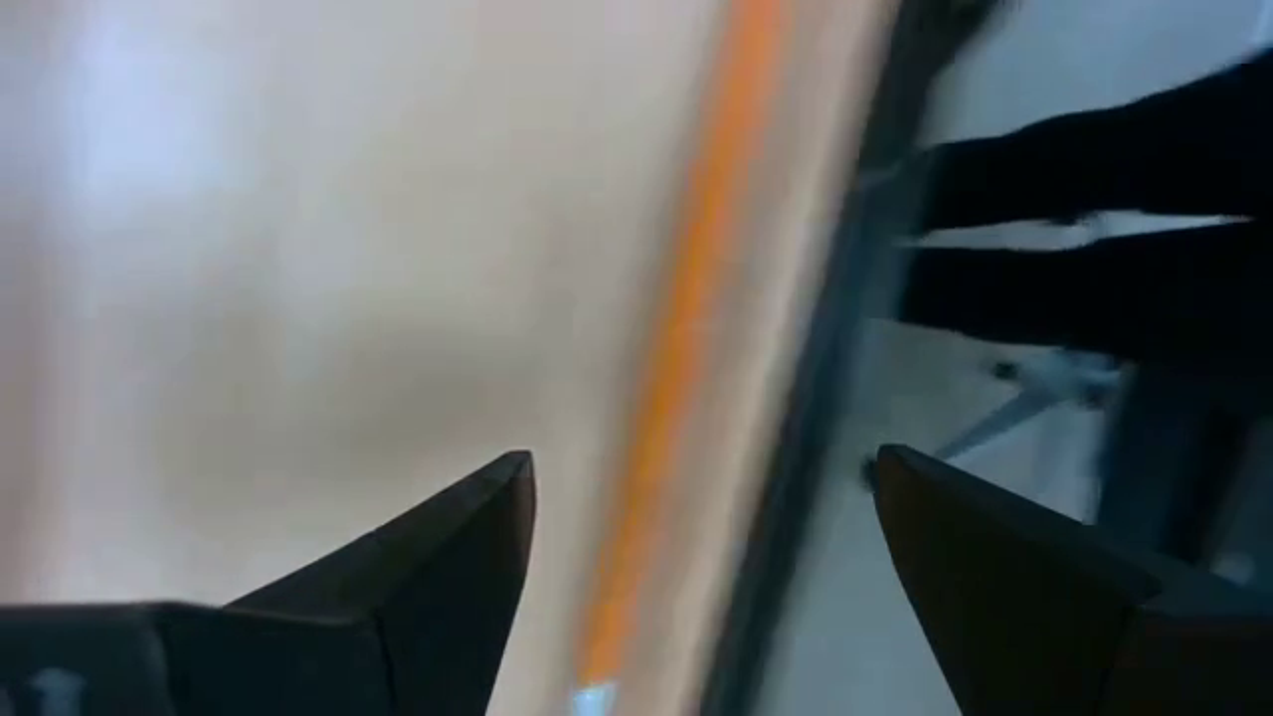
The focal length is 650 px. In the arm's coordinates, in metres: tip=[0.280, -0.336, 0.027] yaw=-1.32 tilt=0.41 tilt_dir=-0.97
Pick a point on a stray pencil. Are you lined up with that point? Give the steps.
Stray pencil: pixel (675, 376)
Going straight down, the gripper lands at: (645, 433)
Gap right in the picture ≈ 0.007 m
Gap up in the picture ≈ 0.012 m
Picture right, in the arm's axes = (cos(yaw), sin(yaw)) = (cos(-1.32), sin(-1.32)) = (0.248, -0.969)
Picture up, in the arm's axes = (-sin(yaw), cos(yaw)) = (0.969, 0.248)
Move = gap right · picture right + gap up · picture up = 0.007 · (0.248, -0.969) + 0.012 · (0.969, 0.248) = (0.013, -0.004) m
Target = tip + move = (0.280, -0.336) + (0.013, -0.004) = (0.293, -0.340) m
Distance to move = √(0.013² + (-0.004)²) = 0.014 m
Lined up (within 0.02 m)? 0.014 < 0.02, so yes
